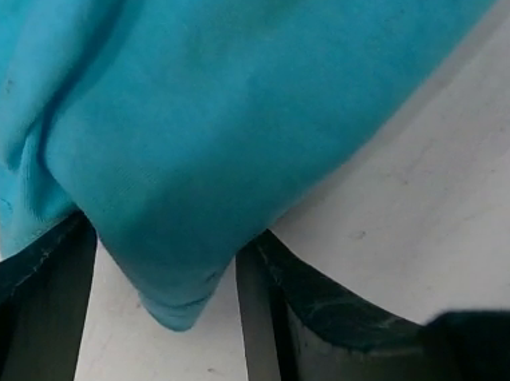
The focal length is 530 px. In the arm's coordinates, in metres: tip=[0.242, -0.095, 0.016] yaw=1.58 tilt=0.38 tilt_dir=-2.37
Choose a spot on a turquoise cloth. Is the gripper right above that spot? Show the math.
Turquoise cloth: at (151, 36)
Going straight down, the gripper lands at: (162, 228)
Error right in the picture: about 0.001 m
Error up in the picture: about 0.057 m
Picture right, in the arm's axes = (cos(yaw), sin(yaw)) = (cos(1.58), sin(1.58)) = (-0.009, 1.000)
Picture up, in the arm's axes = (-sin(yaw), cos(yaw)) = (-1.000, -0.009)
Move = error right * picture right + error up * picture up = 0.001 * (-0.009, 1.000) + 0.057 * (-1.000, -0.009) = (-0.057, 0.000) m
Goal = tip + move = (0.242, -0.095) + (-0.057, 0.000) = (0.185, -0.095) m
Distance to move = sqrt((-0.057)^2 + 0.000^2) = 0.057 m
Lined up (within 0.02 m)? 0.057 >= 0.02, so no
